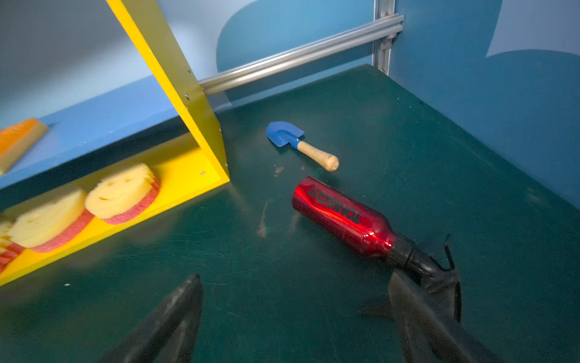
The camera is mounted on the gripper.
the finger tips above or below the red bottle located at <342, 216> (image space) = below
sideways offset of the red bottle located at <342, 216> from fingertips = 0.057 m to the right
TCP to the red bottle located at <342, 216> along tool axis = 0.111 m
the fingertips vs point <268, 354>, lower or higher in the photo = higher
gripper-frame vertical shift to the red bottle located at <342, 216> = 0.056 m down
